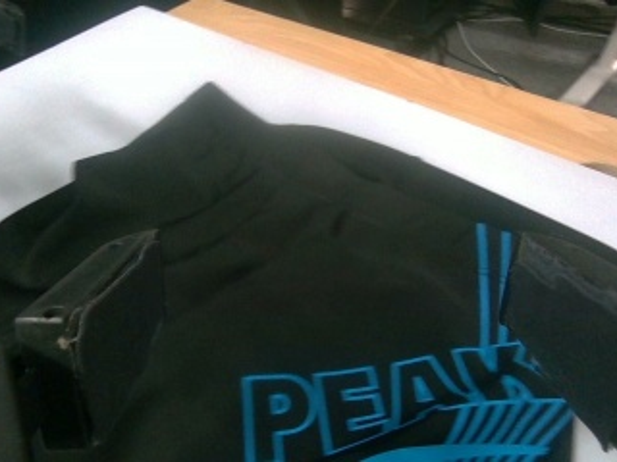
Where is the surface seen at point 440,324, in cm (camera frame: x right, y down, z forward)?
(6.6, 4.7, 21.3)

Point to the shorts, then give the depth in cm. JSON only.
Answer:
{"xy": [288, 241], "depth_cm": 25.1}

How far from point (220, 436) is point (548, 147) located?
0.313m

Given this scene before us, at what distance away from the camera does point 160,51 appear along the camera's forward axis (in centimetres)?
44.7

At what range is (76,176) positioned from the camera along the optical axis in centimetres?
30.7

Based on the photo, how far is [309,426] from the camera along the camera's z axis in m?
0.186

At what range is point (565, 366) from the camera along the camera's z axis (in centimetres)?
7.6

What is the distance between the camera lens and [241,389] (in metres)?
0.198

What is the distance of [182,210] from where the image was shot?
0.275m

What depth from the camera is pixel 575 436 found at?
0.573 ft

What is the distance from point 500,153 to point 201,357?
243 mm

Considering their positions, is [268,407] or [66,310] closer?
[66,310]

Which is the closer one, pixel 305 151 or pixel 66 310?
pixel 66 310

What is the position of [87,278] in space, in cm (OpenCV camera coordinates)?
(-3.7, 0.8, 6.9)

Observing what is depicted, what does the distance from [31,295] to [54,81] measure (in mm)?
283

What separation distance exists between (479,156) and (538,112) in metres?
0.107

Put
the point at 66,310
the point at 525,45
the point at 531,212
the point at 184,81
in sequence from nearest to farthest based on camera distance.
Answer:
the point at 66,310 < the point at 531,212 < the point at 184,81 < the point at 525,45

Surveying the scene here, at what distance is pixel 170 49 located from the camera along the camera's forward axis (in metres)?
0.447
